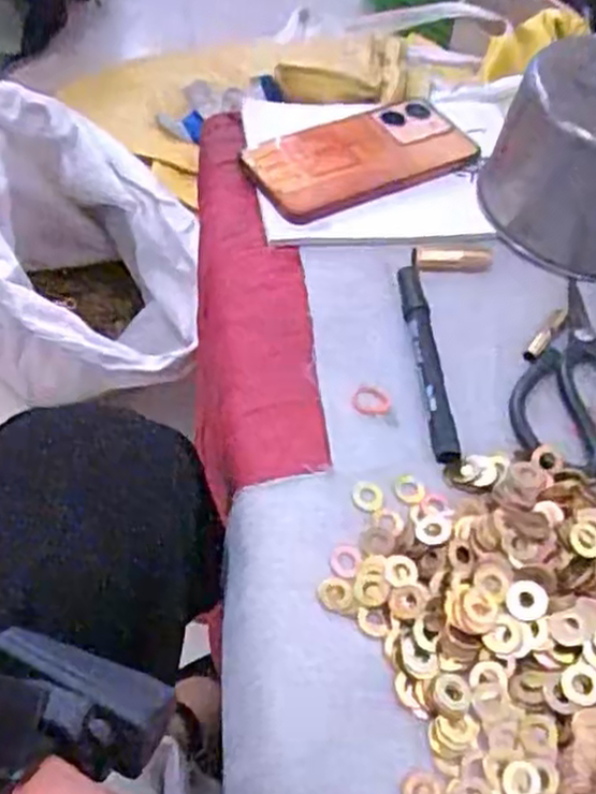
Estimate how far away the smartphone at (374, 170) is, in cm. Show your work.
Edge pixels: (261, 191), (454, 124)
True size parallel to the image plane ≈ 14.4 cm
Apparent size = √((454 - 261)² + (191 - 124)²) = 204 px
Focal length ≈ 820 px
Depth = focal length × true size / apparent size = 820 × 14.4 / 204 = 57.9 cm
